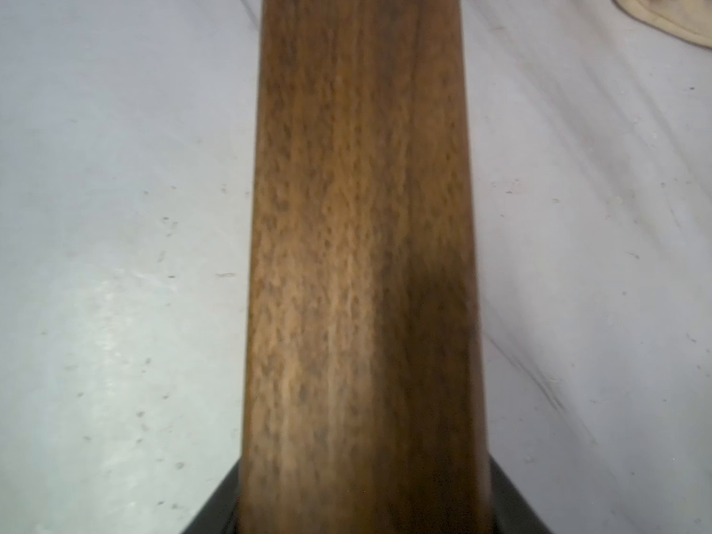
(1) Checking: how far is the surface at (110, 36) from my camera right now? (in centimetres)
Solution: 14.1cm from the camera.
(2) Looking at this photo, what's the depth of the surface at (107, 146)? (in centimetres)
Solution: Somewhere near 13.5cm.
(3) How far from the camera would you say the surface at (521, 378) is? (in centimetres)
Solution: Approximately 16.0cm.
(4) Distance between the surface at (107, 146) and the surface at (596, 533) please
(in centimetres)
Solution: They're about 28.0cm apart.
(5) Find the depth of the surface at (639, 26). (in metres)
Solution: 0.212m or so.
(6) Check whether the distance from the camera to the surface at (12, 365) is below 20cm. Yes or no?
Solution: yes
